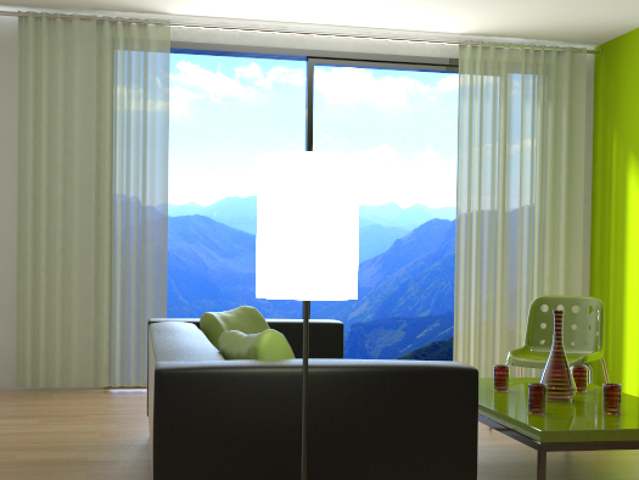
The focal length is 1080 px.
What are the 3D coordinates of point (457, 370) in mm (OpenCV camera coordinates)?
(433, 412, 3365)

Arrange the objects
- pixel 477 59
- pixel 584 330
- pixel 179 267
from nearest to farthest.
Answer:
1. pixel 584 330
2. pixel 477 59
3. pixel 179 267

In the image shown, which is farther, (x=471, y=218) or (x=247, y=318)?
(x=471, y=218)

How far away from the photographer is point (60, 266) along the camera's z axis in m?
7.58

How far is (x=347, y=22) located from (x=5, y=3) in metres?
2.33

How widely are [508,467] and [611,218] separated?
354 cm

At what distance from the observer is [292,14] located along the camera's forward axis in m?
7.56

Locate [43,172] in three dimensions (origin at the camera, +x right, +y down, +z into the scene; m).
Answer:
(-1.88, -0.46, 7.56)

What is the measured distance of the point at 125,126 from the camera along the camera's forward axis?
7.70m

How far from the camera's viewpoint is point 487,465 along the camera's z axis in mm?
4962

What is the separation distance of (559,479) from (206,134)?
10007 millimetres

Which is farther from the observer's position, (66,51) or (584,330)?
(66,51)

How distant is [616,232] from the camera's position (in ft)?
25.9

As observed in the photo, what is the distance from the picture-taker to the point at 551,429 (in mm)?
3875

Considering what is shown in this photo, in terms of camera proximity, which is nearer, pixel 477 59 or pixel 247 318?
pixel 247 318

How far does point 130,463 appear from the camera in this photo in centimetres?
499

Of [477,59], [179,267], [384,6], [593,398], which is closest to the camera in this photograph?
[593,398]

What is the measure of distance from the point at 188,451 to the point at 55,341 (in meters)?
4.57

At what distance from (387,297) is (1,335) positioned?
24.0 feet

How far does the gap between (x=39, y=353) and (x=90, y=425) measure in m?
1.61

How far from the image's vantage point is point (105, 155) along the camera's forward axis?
763 centimetres

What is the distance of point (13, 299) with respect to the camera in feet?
25.1

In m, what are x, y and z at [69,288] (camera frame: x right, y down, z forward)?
(-1.72, 0.34, 7.58)
